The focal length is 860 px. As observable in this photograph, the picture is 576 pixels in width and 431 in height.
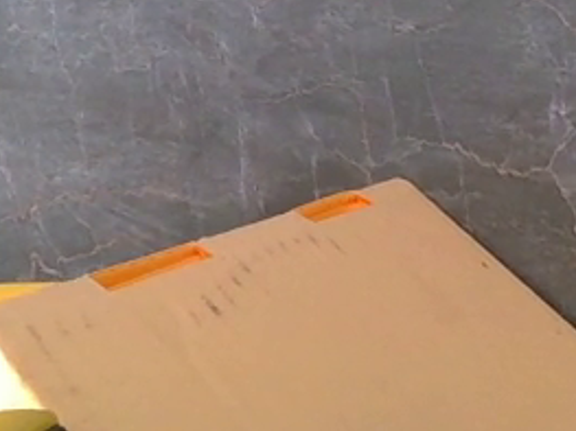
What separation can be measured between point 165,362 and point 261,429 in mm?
15

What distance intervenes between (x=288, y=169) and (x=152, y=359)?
90mm

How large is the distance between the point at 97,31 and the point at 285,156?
0.067m

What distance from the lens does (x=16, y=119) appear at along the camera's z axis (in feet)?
0.834

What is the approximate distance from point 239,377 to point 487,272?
6.6cm

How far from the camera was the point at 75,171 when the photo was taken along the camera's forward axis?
0.243m

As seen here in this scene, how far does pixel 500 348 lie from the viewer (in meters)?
0.149

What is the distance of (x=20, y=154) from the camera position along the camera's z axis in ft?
0.841

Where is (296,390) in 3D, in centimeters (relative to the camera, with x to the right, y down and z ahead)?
(0.1, 2.4, 12.1)

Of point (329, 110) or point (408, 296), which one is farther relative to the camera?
point (329, 110)

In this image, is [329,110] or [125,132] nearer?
[329,110]

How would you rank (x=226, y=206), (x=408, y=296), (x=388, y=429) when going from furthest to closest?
(x=226, y=206) → (x=408, y=296) → (x=388, y=429)

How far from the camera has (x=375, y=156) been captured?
0.183m

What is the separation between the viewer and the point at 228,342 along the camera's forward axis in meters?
0.123

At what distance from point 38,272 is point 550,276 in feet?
0.521

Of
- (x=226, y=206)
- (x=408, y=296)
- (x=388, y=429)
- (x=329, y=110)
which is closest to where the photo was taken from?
(x=388, y=429)

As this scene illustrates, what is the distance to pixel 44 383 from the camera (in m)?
0.105

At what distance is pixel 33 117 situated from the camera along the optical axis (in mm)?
249

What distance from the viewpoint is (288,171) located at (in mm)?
198

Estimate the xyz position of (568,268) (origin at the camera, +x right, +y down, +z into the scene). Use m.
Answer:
(0.054, 0.010, 0.164)

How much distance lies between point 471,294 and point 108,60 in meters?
0.120

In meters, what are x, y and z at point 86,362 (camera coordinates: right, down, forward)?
(-0.025, 0.018, 0.110)
